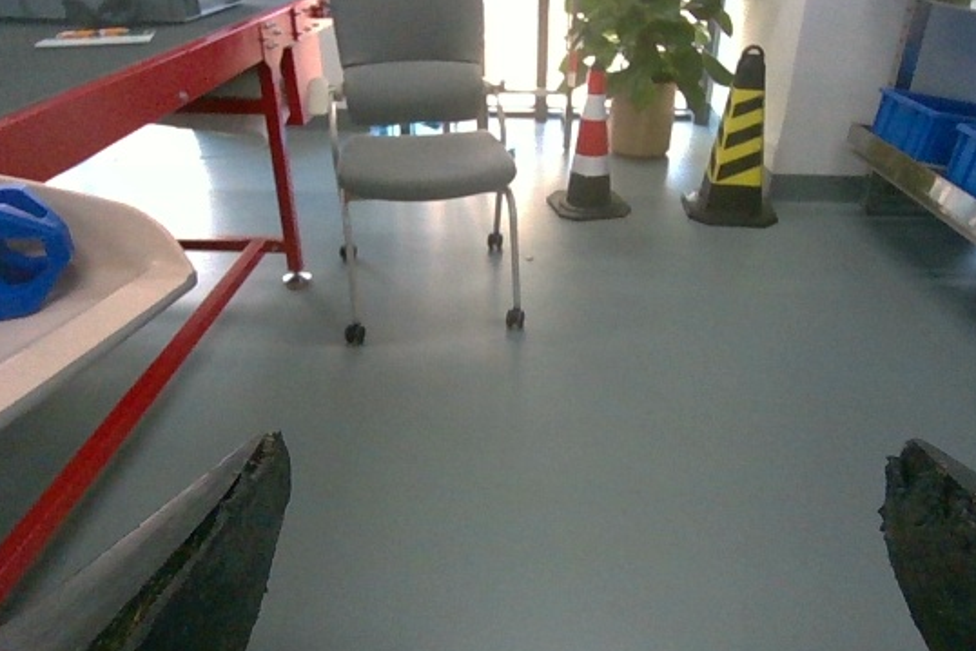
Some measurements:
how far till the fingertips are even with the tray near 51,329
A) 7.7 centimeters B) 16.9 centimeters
B) 16.9 centimeters

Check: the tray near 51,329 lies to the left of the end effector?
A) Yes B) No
A) Yes

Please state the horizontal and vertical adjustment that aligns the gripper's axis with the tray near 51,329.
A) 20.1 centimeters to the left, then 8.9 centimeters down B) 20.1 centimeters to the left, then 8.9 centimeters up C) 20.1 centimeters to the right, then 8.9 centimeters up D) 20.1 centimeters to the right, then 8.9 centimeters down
A) 20.1 centimeters to the left, then 8.9 centimeters down

